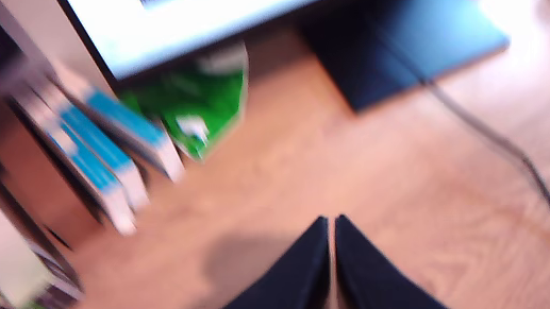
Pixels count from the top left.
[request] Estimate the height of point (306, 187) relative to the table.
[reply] 0.0 cm
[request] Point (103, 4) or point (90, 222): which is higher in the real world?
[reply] point (103, 4)
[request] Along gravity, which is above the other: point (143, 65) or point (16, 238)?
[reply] point (143, 65)
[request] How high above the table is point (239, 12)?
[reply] 13.5 cm
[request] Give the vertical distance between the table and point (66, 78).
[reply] 5.0 cm
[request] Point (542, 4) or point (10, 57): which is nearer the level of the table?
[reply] point (542, 4)
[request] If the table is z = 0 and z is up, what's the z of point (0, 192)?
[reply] 3.6 cm
